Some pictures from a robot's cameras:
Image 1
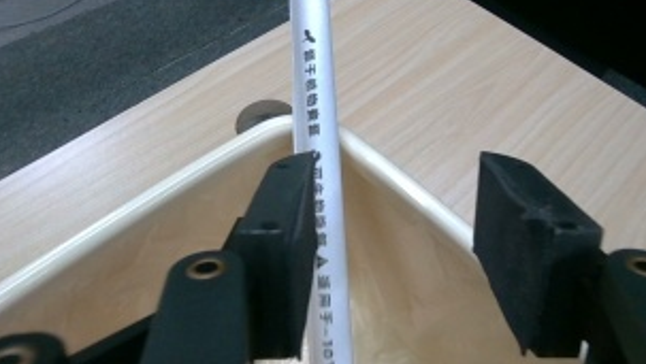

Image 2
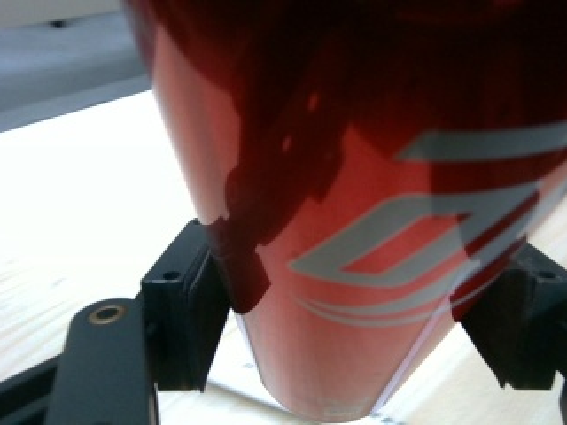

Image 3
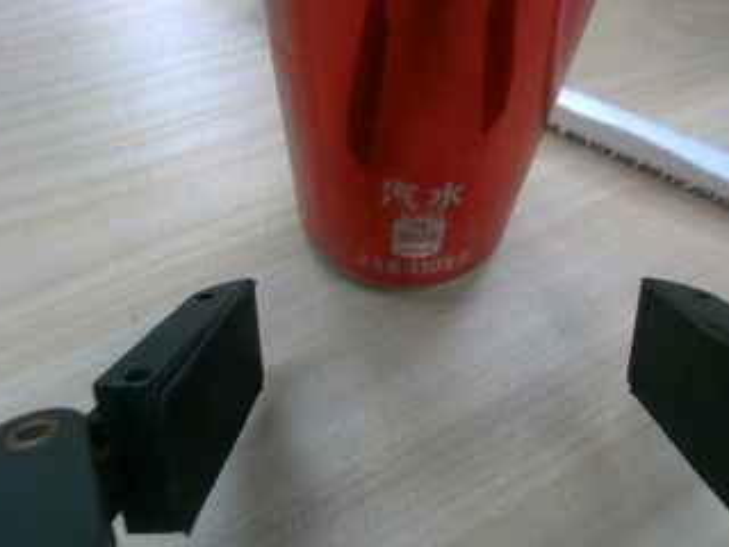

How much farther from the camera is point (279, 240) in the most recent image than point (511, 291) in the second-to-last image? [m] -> 0.062 metres.
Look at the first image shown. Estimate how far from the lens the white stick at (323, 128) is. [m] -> 0.145 metres.
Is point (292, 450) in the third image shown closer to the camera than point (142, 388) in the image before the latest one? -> No.
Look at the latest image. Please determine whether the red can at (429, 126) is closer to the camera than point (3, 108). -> Yes.
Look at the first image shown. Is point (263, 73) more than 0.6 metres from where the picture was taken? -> No.
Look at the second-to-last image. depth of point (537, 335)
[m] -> 0.069 metres.
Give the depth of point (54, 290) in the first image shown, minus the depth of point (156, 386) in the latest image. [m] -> 0.089 metres.
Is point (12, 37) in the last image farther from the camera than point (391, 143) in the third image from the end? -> No.
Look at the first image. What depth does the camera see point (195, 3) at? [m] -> 1.413 metres.
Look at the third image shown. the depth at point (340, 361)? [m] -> 0.118 metres.
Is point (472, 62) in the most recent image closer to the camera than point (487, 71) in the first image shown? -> Yes.
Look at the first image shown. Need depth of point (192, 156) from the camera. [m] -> 0.351 metres.
